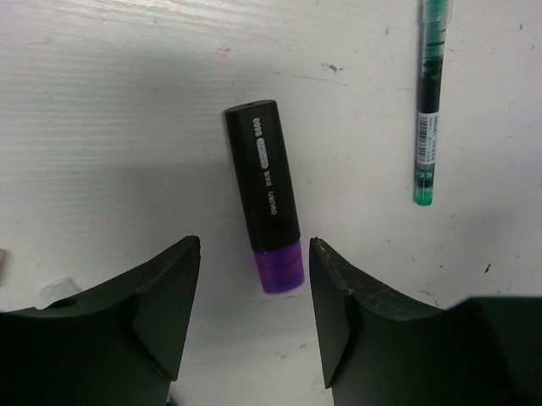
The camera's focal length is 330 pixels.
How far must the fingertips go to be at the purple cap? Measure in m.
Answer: roughly 0.039 m
